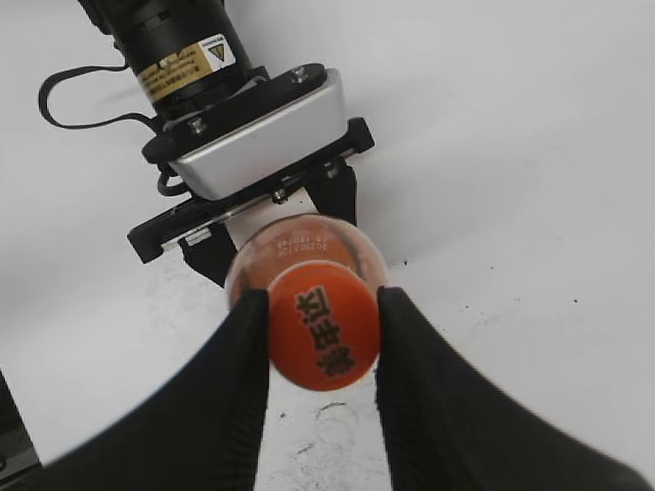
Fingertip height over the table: 24 cm
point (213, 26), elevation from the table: 11 cm
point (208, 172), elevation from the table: 16 cm
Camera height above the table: 36 cm
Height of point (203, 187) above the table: 16 cm
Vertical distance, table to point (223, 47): 11 cm
